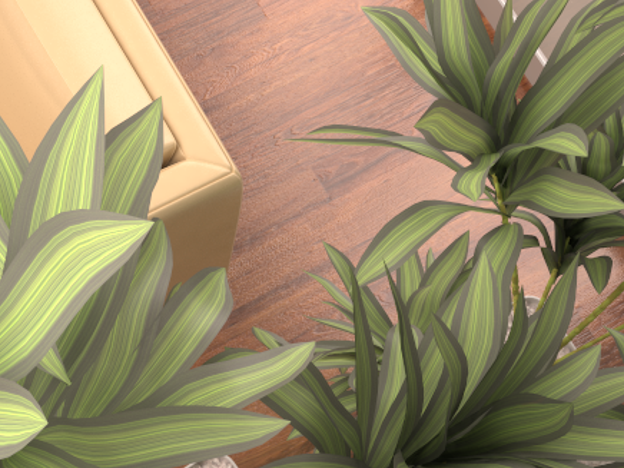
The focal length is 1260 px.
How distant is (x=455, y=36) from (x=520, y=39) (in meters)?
0.09

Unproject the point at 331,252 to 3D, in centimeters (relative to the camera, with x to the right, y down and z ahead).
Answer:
(3, 3, 226)

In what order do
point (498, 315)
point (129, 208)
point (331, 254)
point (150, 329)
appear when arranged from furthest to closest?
point (331, 254) → point (498, 315) → point (150, 329) → point (129, 208)

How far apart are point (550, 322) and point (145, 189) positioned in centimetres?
57

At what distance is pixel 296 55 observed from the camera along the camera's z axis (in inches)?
126

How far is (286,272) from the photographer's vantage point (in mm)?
2988

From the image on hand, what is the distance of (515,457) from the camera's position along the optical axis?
1485mm

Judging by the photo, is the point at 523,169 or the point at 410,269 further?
the point at 410,269

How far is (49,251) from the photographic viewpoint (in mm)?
843

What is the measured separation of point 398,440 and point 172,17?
179cm

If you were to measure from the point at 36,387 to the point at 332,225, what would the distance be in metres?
1.93

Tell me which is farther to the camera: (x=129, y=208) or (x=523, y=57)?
(x=523, y=57)

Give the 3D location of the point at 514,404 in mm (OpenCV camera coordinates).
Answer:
(229, 193, 1424)

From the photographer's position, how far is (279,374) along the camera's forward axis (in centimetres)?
124

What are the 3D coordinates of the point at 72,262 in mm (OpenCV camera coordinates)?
(-157, 19, 827)

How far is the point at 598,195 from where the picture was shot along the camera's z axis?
1569 millimetres

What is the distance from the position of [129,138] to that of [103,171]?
0.12m

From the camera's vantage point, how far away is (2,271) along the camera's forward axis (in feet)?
3.45

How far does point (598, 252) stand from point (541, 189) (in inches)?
57.3

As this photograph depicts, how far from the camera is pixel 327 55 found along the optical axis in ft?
10.5

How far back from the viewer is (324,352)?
2197 millimetres

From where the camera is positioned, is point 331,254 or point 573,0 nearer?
point 331,254

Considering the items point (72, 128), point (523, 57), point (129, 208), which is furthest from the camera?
point (523, 57)
